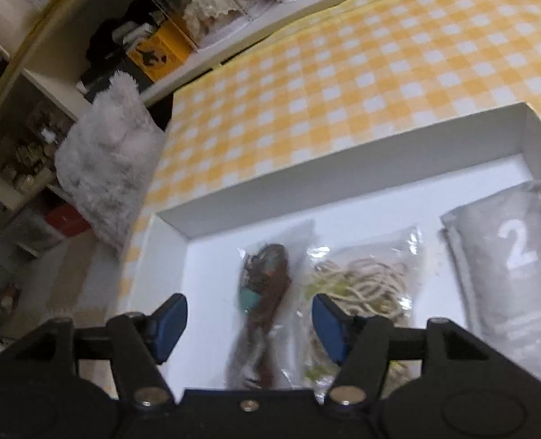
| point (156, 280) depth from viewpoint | 27.8 cm. |
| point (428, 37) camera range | 29.6 cm. |
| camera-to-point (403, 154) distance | 21.7 cm. |
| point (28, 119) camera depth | 95.1 cm. |
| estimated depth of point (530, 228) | 15.2 cm. |
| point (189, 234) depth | 31.6 cm. |
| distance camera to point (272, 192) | 26.3 cm. |
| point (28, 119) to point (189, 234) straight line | 109.4 cm. |
